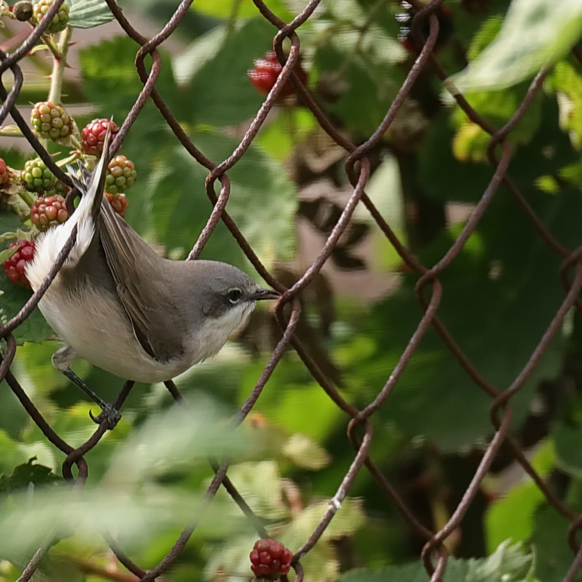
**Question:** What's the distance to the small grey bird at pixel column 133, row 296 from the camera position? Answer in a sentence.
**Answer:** The small grey bird at pixel column 133, row 296 has a depth from the camera of 43.0 centimetres.

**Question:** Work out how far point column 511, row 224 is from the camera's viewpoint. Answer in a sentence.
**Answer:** The camera sees point column 511, row 224 at a depth of 58.7 centimetres.

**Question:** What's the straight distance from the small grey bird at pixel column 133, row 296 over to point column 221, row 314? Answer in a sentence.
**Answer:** The actual distance between the small grey bird at pixel column 133, row 296 and point column 221, row 314 is close to 4.8 centimetres.

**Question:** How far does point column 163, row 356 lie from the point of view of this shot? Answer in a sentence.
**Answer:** The range from the camera to point column 163, row 356 is 43.5 centimetres.

